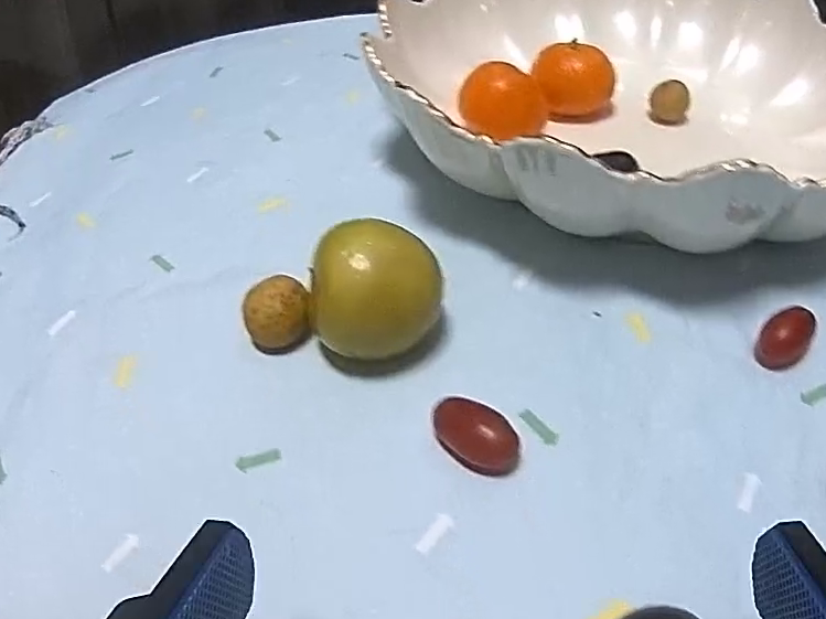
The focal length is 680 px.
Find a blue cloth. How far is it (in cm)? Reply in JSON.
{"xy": [125, 254], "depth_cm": 27.1}
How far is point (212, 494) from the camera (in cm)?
19.2
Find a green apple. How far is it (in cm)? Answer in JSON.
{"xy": [376, 303], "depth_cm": 20.8}
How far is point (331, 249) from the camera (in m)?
0.210
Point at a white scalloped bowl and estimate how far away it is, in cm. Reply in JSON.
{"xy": [796, 88], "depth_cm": 35.0}
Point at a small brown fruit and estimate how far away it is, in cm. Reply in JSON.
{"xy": [277, 313], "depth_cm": 22.6}
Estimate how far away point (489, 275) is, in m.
0.266
